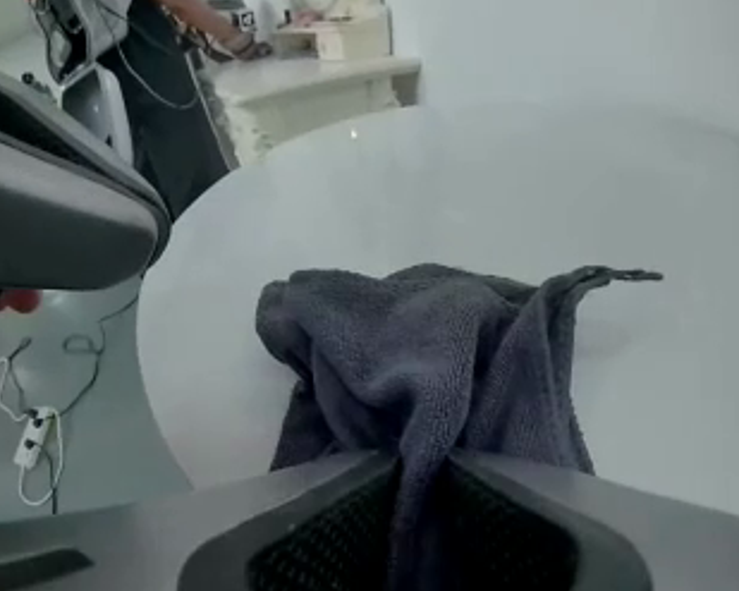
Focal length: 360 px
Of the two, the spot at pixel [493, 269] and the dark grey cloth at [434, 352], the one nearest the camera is the dark grey cloth at [434, 352].
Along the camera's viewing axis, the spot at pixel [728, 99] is 275 millimeters out.
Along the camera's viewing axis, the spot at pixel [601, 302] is 152 millimeters out.
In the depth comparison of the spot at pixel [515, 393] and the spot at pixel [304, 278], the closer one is the spot at pixel [515, 393].
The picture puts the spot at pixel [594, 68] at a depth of 420 millimeters.
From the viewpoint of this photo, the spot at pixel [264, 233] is 248 millimeters away.
